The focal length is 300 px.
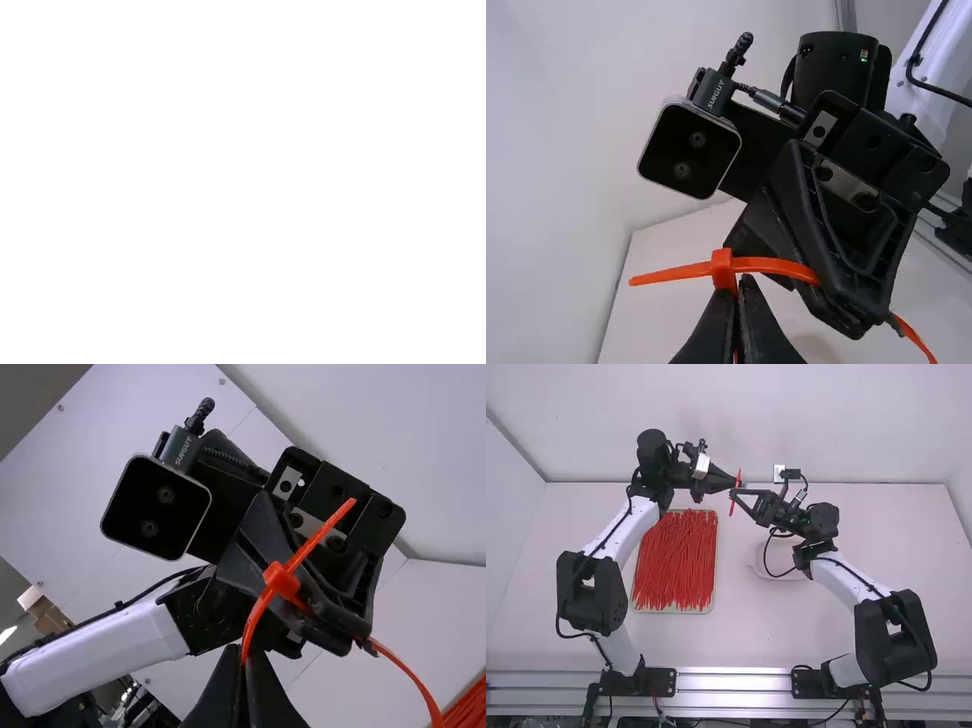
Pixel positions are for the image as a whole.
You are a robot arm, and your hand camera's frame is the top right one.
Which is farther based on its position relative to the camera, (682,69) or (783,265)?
(682,69)

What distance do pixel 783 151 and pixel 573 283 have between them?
2.023ft

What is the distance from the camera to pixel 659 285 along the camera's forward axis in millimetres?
703

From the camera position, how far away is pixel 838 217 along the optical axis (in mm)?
129

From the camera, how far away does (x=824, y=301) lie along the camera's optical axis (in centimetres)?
7.7

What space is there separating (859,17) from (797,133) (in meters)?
0.824

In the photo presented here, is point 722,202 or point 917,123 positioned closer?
point 917,123

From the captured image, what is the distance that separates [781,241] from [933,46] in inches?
10.05

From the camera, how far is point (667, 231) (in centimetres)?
91.3

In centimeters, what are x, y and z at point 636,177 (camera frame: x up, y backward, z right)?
(2.2, -90.8, -30.3)

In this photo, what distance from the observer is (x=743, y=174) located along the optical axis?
6.53 inches

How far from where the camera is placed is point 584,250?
676mm

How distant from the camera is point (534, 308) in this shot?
1.572ft

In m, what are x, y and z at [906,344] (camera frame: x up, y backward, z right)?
(-0.233, -0.428, 0.249)

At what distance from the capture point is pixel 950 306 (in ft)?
1.509

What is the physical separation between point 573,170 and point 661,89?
1.032 ft
